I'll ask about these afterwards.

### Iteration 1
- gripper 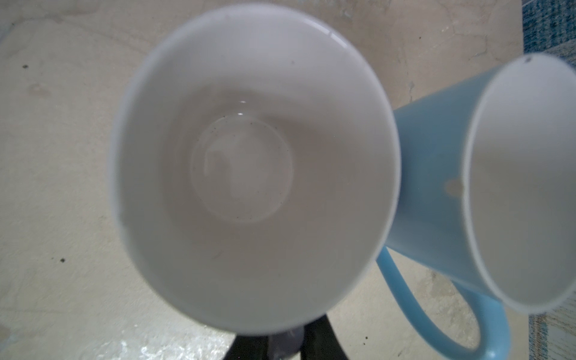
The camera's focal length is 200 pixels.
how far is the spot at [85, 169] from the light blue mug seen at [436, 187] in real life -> 174 millimeters
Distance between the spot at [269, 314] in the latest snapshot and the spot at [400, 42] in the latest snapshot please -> 222 millimeters

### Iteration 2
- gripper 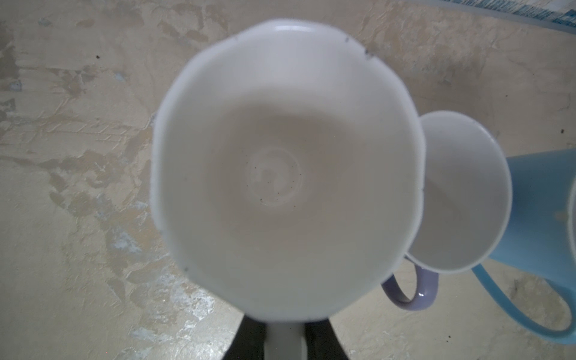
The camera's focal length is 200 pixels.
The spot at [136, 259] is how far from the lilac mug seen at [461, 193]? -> 259 millimeters

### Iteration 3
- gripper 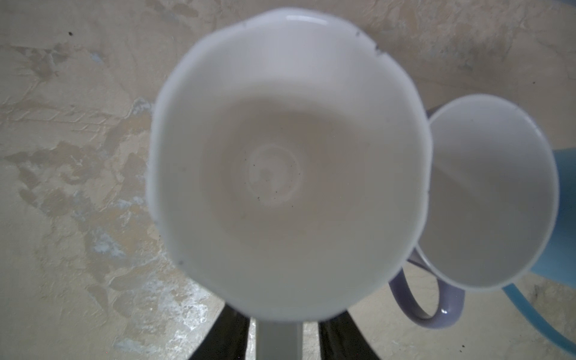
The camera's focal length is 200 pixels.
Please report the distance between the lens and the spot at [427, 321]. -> 117 millimeters
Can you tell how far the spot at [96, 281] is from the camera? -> 151 millimeters
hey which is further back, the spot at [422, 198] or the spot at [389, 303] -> the spot at [389, 303]

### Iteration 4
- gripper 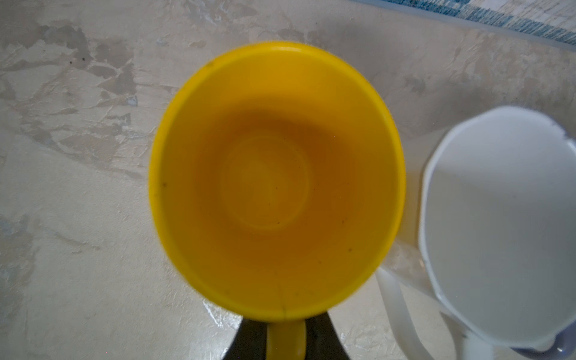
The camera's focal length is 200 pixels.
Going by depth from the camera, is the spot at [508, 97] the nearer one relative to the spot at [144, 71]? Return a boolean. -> false
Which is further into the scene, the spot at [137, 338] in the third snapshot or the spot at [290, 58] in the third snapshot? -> the spot at [137, 338] in the third snapshot
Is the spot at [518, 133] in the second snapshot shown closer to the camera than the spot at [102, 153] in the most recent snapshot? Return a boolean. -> false
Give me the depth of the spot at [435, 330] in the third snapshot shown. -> 189 millimeters
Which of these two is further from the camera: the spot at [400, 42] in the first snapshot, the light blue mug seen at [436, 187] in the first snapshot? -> the spot at [400, 42] in the first snapshot
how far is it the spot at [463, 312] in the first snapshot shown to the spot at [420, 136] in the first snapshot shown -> 235 millimeters
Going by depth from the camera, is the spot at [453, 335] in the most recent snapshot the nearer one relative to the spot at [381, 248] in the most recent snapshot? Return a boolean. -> false
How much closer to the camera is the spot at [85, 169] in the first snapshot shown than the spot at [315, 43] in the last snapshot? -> 74 millimeters
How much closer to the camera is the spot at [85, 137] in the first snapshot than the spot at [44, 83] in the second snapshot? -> 48 millimeters
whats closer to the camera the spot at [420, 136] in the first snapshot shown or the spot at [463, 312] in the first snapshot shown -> the spot at [420, 136] in the first snapshot shown
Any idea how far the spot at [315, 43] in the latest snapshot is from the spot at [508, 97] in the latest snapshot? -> 213 millimeters
